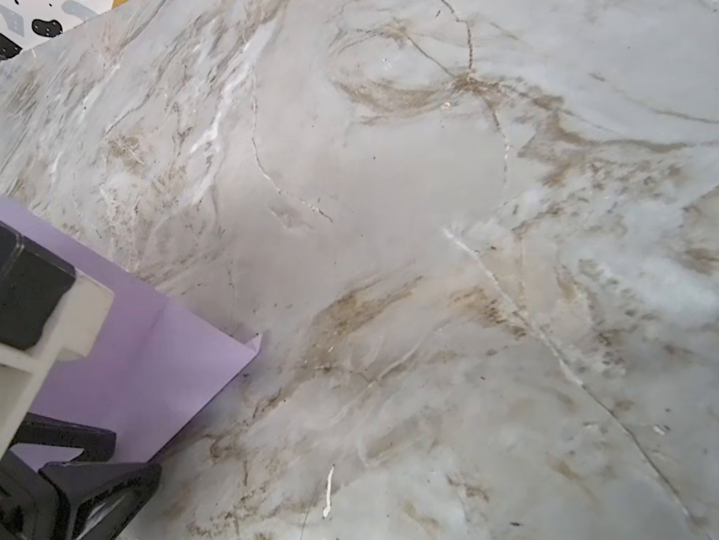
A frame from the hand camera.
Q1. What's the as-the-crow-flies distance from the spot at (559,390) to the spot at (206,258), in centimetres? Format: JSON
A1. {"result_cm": 20.8}

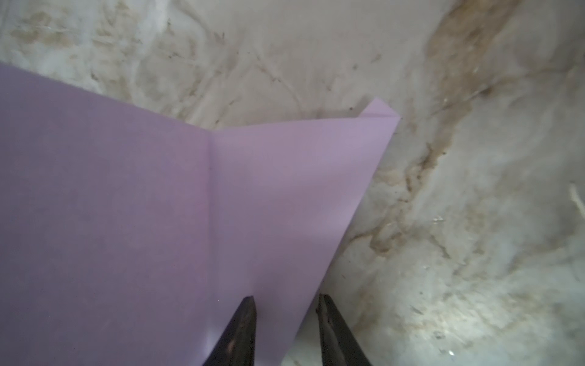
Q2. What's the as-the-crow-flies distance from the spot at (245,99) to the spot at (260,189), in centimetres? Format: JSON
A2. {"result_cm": 4.5}

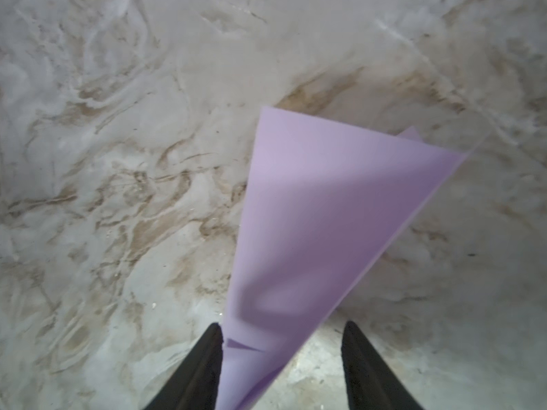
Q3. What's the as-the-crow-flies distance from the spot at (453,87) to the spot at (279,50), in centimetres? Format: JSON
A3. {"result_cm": 9.3}

